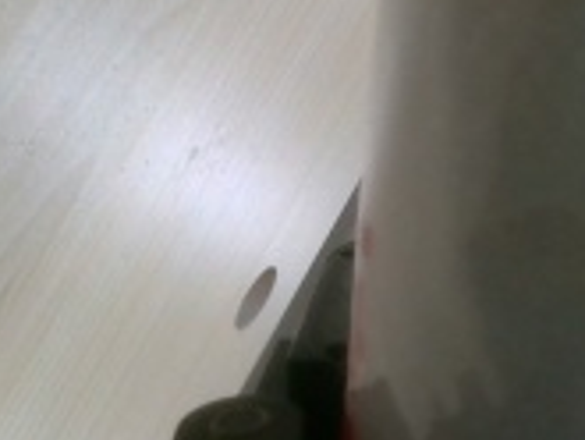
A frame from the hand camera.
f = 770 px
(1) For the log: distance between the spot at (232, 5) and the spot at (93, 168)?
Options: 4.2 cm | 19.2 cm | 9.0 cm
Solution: 9.0 cm
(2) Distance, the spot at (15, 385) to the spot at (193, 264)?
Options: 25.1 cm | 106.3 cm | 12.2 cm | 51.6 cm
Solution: 12.2 cm
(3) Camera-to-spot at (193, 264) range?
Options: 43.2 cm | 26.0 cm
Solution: 43.2 cm
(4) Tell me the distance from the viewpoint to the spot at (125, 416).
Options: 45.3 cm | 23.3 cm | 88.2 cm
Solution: 45.3 cm
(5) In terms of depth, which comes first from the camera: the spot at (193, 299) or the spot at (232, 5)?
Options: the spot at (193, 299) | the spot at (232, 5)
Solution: the spot at (232, 5)
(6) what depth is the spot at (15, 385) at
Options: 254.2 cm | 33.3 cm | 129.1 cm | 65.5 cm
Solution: 33.3 cm
